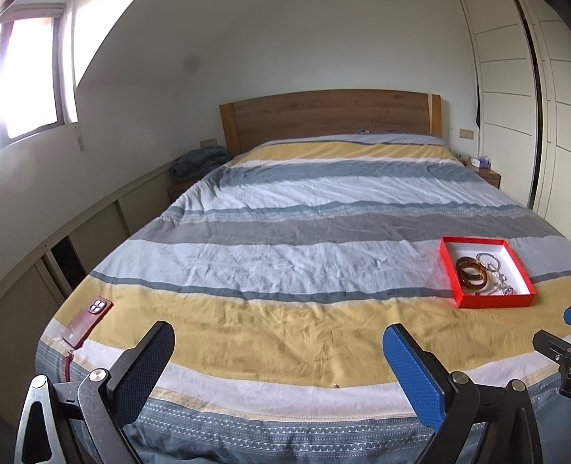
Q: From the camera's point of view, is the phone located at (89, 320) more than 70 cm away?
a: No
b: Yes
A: a
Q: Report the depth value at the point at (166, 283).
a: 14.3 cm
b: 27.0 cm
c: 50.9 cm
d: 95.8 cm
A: c
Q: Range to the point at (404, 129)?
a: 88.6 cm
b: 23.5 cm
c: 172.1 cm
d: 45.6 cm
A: c
